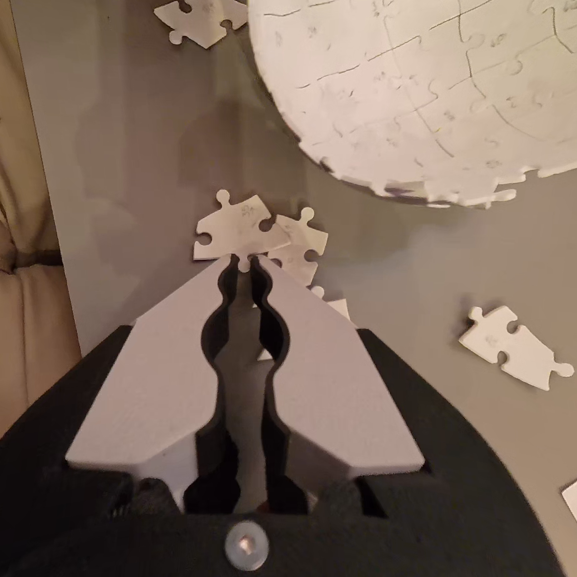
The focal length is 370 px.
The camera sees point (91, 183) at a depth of 0.15 m.
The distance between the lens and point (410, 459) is 0.07 m.
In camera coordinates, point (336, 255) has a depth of 0.16 m.
